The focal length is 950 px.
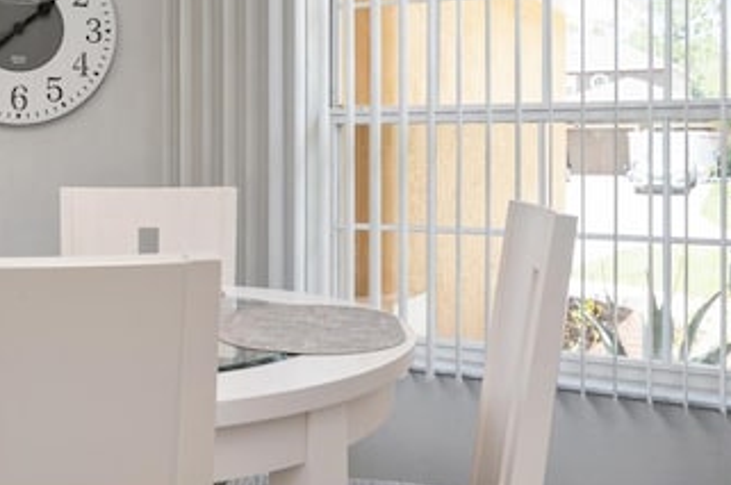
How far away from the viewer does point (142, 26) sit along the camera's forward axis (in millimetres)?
3125

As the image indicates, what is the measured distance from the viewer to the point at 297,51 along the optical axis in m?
2.91

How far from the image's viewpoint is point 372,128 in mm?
2822

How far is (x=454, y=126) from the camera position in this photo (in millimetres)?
2770

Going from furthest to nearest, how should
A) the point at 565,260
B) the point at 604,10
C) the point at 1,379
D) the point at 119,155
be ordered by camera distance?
the point at 119,155
the point at 604,10
the point at 565,260
the point at 1,379

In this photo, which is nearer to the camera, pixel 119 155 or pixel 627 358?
pixel 627 358

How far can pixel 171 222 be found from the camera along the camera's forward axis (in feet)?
7.88

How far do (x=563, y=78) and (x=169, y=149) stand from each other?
4.22 ft

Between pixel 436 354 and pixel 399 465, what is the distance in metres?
0.36

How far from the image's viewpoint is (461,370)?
2.78 meters

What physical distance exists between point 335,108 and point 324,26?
26 cm

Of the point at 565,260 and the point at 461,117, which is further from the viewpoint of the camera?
the point at 461,117

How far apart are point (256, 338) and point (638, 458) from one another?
139 cm

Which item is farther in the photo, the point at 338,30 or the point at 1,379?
the point at 338,30

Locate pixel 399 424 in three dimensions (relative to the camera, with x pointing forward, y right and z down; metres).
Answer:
(2.91, 0.09, 0.53)

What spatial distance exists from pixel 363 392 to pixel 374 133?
59.4 inches

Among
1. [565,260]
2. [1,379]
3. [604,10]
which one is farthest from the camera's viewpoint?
[604,10]

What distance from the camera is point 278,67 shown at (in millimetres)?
2917

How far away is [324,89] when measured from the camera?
2.94m

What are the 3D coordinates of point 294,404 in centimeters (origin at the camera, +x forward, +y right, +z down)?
(130, -10, 21)

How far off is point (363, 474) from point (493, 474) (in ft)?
4.44

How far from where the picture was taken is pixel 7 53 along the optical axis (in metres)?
2.93

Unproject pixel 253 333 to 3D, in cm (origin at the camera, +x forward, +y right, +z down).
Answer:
(166, -20, 16)
